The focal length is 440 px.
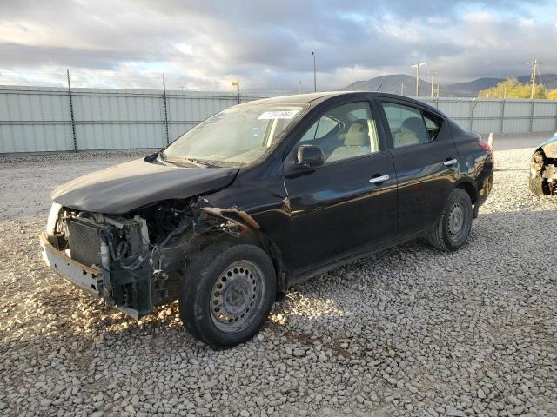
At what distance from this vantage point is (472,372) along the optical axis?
9.18 feet

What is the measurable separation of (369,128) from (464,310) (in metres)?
1.80

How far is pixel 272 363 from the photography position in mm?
2945

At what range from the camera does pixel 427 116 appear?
4816mm

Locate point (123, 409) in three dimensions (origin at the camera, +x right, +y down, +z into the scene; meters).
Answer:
(-0.89, 1.16, 2.53)

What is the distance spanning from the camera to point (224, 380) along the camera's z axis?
109 inches

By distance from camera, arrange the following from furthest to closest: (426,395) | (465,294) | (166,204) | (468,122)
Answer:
(468,122) → (465,294) → (166,204) → (426,395)

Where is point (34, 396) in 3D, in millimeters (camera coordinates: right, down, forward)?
(-1455, 1123, 2627)

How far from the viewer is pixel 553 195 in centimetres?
799

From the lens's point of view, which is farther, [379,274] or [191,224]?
[379,274]

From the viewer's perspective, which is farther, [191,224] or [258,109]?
[258,109]

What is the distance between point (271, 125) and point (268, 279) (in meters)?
1.34

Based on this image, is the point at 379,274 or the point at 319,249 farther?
the point at 379,274

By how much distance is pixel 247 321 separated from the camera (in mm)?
3174

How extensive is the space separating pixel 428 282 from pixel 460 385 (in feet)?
5.36

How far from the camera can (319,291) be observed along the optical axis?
4039 mm

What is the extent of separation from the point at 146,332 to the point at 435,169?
319cm

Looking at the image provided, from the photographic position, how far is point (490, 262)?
4.72 m

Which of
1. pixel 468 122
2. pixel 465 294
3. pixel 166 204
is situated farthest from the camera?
pixel 468 122

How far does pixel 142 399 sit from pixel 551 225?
5853mm

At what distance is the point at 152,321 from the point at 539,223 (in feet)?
17.9

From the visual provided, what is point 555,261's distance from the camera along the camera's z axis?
4703 millimetres

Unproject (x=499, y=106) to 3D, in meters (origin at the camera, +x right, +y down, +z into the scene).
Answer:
(15.63, -7.24, 31.22)
